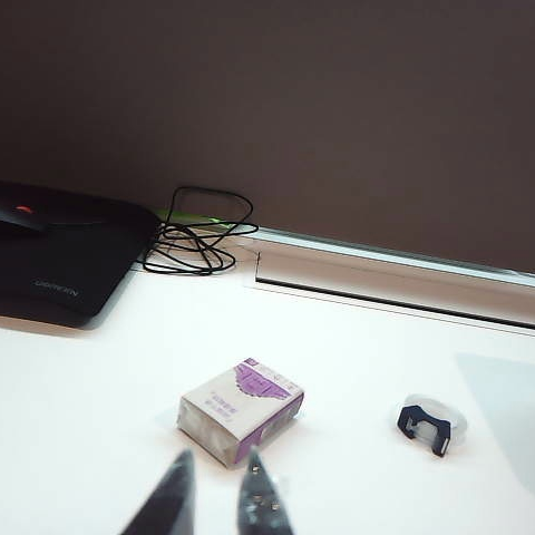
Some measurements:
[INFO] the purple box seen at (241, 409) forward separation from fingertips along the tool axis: 0.187 m
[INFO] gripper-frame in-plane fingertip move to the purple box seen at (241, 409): left by 0.013 m and down by 0.168 m
